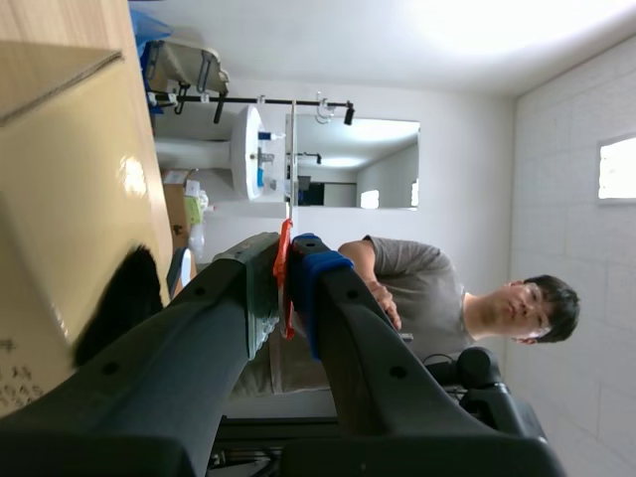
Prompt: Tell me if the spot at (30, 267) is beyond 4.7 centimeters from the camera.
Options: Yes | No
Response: Yes

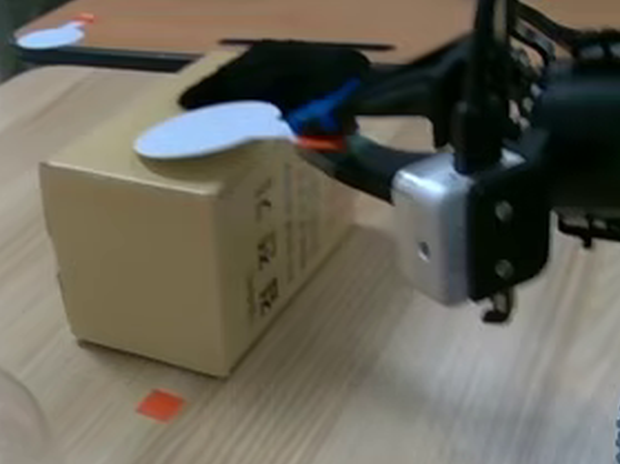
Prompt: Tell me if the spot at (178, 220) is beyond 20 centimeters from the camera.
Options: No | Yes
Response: Yes

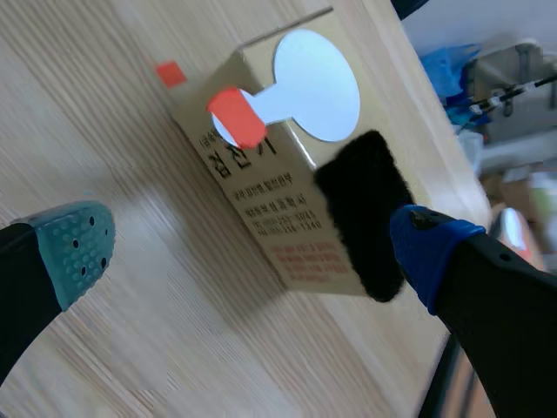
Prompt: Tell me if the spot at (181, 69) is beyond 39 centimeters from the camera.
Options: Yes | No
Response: No

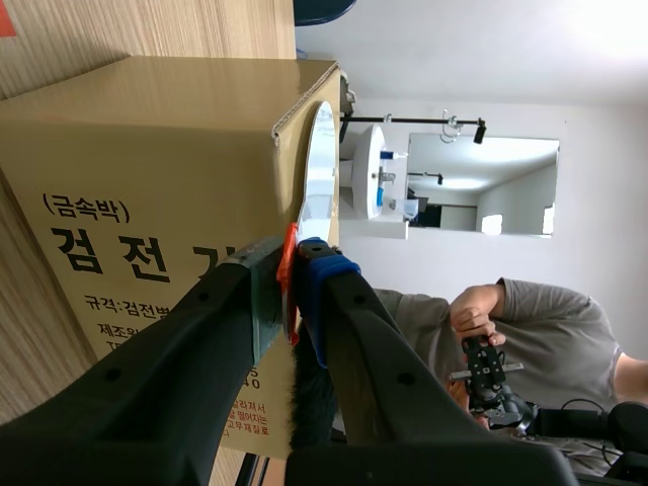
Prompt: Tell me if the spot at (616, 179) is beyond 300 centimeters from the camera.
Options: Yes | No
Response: No

